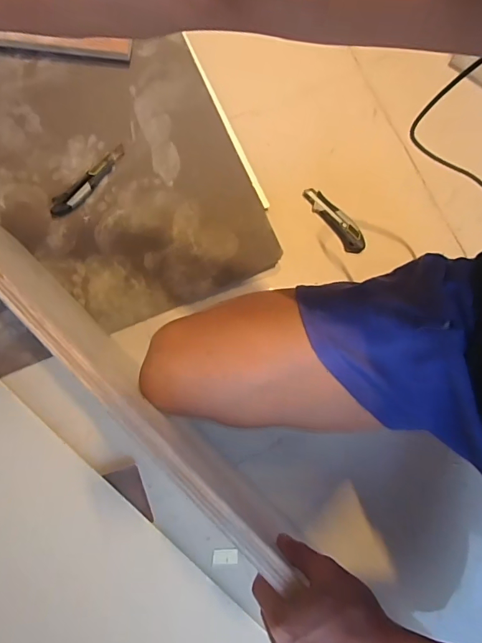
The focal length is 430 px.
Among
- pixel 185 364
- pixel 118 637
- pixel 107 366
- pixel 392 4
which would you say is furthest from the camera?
pixel 107 366

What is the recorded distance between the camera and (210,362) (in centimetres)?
46.0

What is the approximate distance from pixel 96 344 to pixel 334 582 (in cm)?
53.4

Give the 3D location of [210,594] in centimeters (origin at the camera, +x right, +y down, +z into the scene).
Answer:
(-4.9, 43.4, 67.8)

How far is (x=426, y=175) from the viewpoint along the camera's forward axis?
84.4 cm

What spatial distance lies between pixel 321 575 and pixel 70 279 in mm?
626

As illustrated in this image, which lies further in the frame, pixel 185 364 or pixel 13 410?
pixel 13 410

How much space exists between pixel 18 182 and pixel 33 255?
15.3 centimetres

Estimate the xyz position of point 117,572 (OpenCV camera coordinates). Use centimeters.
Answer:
(-17.4, 35.2, 59.8)

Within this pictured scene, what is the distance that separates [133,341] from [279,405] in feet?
1.23

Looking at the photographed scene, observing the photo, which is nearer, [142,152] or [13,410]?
[13,410]

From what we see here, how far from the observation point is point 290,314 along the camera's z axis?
465mm

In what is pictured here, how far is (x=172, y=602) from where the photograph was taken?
630mm

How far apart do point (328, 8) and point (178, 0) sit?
108mm

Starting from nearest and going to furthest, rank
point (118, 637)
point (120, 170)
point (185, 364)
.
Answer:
point (185, 364)
point (118, 637)
point (120, 170)

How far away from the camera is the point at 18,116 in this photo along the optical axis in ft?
2.72

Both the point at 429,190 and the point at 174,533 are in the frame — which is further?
the point at 429,190

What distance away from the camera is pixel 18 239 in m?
0.78

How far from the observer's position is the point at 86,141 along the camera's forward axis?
82.7 centimetres

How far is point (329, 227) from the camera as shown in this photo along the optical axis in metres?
0.81

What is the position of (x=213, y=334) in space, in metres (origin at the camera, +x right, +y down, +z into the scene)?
(-0.030, 0.015, 0.469)

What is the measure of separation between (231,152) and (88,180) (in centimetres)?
27.4

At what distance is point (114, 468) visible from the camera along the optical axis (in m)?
0.72
